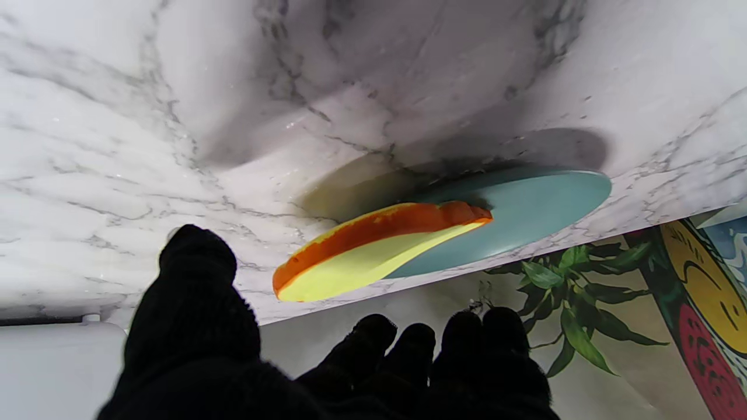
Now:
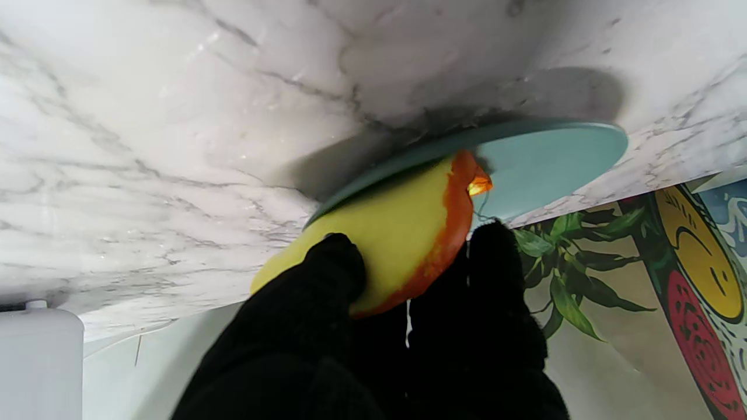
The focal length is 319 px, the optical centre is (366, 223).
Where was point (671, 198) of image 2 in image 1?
[676, 232]
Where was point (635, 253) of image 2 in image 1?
[644, 286]
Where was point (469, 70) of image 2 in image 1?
[478, 133]
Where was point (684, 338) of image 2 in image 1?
[699, 373]
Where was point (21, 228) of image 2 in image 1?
[116, 247]
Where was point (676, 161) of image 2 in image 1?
[669, 198]
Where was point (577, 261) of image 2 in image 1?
[586, 294]
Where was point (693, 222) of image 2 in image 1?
[699, 256]
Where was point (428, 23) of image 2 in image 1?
[448, 105]
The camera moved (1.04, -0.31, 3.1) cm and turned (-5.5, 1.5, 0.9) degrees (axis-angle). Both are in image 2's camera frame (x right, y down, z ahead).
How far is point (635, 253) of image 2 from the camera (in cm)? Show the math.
Match in image 1: (644, 286)
Lens distortion: small
With the camera's turn undone = (644, 286) rotated by (5.5, -1.5, -0.9) degrees = (627, 250)
Disparity in x = 627 − 635 = -8 px, too small to triangulate
Estimated depth ≈ 61.2 cm
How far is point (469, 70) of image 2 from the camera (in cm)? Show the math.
Match in image 1: (478, 133)
Lens distortion: small
With the camera's turn undone = (478, 133) rotated by (5.5, -1.5, -0.9) degrees = (470, 98)
Disparity in y = 98 − 70 = 28 px
Pixels from centre = 98 − 223 = -125 px
Depth = (focal length × move down − pixels from centre × move ahead) / disparity = (319 × (-0.31) − (-125) × 3.1) / 28 = (-98.89 − (-387.5)) / 28 = 288.61 / 28 = 10.3 cm
